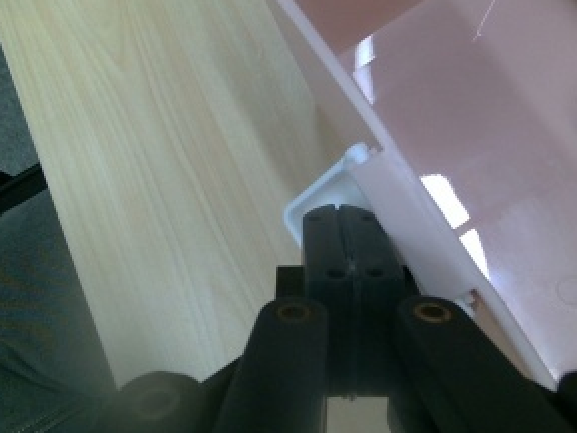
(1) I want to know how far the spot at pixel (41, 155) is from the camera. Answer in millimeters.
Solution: 264
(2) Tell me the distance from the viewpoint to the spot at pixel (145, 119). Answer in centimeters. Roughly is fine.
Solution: 25
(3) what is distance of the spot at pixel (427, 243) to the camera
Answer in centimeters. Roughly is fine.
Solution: 9
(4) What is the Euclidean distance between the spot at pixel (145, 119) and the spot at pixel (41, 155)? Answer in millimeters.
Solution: 72
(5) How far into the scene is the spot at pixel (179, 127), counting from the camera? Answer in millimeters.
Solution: 243
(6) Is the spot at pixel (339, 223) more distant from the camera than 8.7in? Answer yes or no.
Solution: No.
